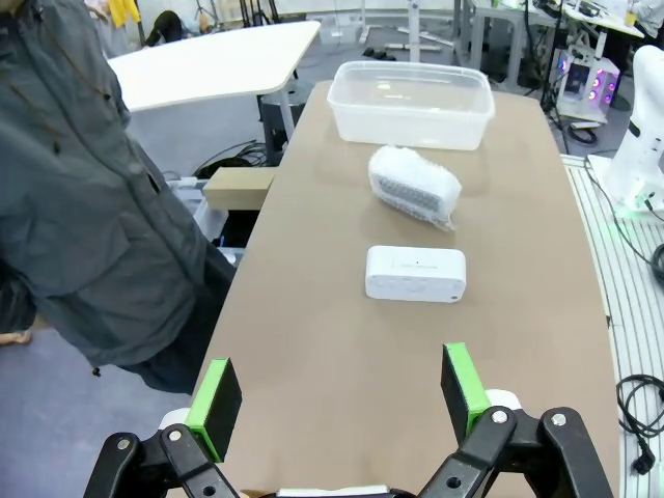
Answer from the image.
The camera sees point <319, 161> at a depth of 0.740m.
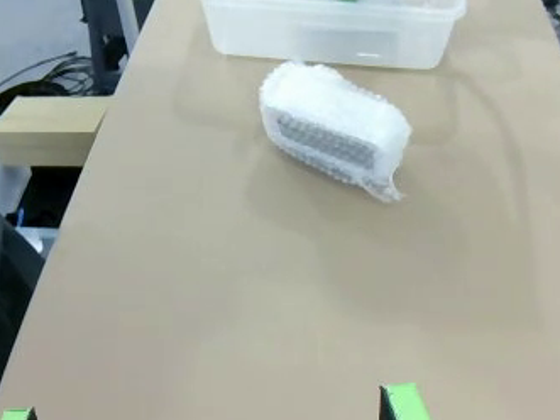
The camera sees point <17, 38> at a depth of 2.415m.
